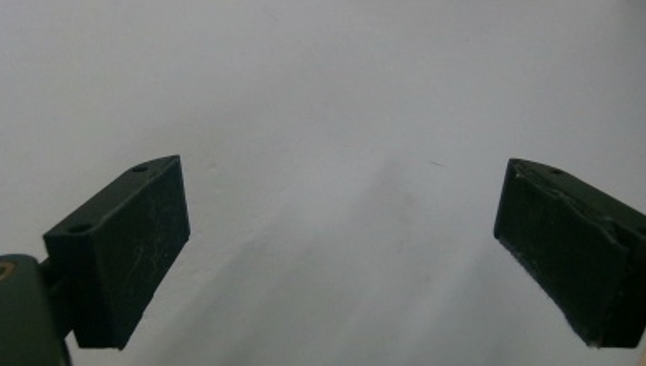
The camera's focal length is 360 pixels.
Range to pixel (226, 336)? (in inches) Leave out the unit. 4.8
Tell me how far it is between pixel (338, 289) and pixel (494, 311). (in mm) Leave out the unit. 58
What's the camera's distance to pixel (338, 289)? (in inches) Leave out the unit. 5.2
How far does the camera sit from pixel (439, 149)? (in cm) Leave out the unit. 16.1
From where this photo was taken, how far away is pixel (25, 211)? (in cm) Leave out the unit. 13.3
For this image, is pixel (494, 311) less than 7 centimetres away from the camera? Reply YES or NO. NO.
